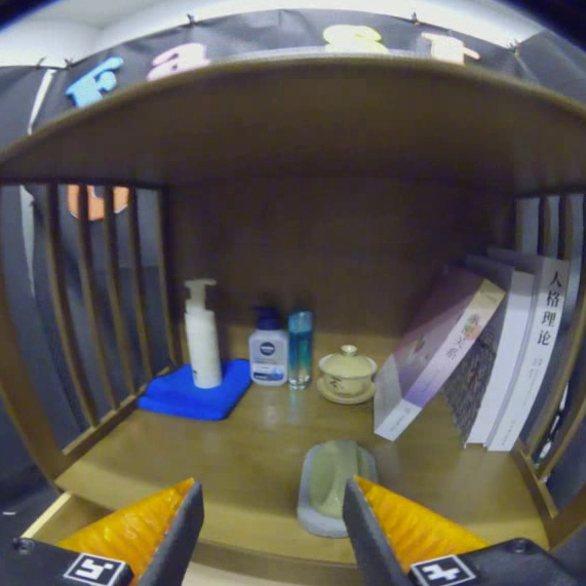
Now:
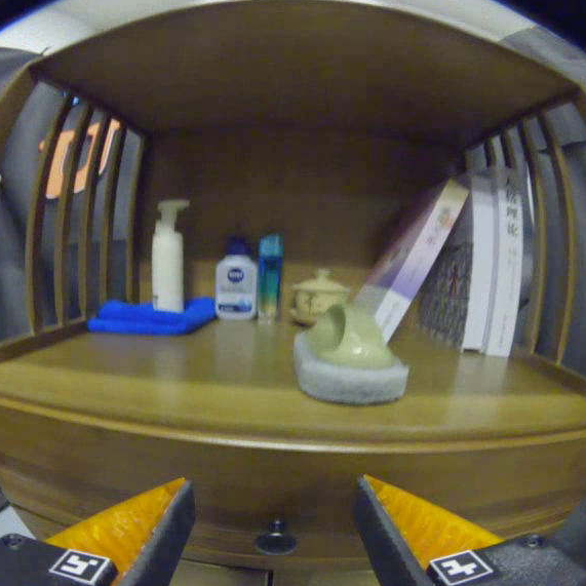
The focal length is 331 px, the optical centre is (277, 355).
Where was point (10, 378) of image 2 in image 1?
[86, 485]
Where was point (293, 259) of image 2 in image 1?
[323, 327]
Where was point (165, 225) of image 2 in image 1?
[195, 304]
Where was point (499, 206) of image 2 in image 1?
[536, 310]
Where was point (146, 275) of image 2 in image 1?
[184, 342]
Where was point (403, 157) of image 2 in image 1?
[446, 208]
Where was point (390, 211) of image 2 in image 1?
[427, 275]
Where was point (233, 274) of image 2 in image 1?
[265, 348]
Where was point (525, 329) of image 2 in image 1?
[529, 435]
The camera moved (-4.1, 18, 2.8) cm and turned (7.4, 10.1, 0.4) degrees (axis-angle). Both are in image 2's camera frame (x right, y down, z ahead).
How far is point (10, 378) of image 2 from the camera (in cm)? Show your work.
Same point in image 1: (86, 485)
Lens distortion: too large to triangulate
Depth ≈ 20.2 cm
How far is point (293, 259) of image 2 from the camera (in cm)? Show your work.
Same point in image 1: (323, 327)
Lens distortion: too large to triangulate
Depth ≈ 48.3 cm
